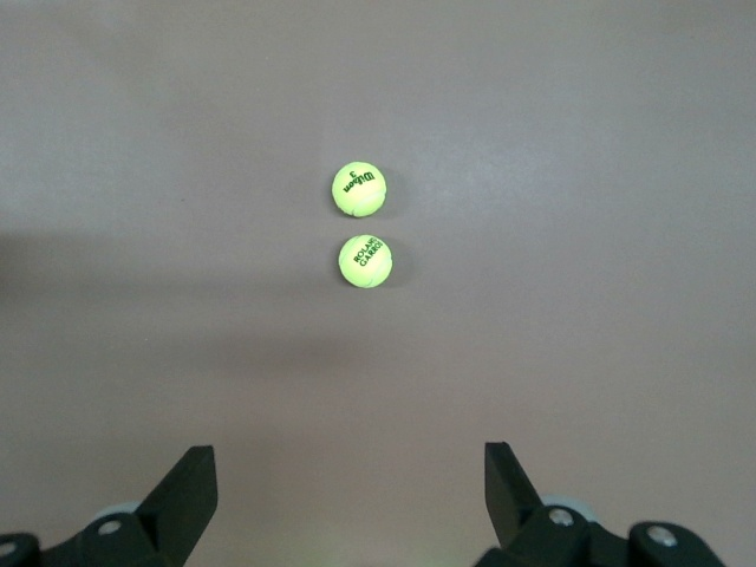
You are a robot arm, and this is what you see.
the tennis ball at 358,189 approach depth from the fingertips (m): 0.414
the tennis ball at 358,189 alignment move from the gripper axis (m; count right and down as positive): [-0.013, -0.130]
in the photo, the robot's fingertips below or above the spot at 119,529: above
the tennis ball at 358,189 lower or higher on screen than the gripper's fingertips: higher
